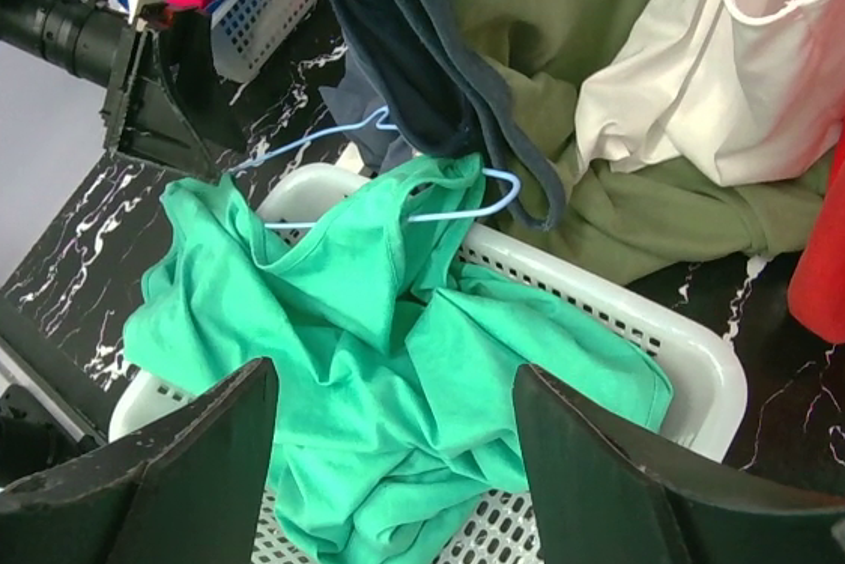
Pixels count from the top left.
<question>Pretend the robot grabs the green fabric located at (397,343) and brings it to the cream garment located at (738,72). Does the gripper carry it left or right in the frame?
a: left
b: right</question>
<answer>b</answer>
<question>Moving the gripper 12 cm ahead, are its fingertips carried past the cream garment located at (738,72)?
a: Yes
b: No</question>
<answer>b</answer>
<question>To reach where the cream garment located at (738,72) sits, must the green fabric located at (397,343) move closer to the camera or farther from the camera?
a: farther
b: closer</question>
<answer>b</answer>
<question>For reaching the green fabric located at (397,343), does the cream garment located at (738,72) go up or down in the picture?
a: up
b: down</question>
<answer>b</answer>
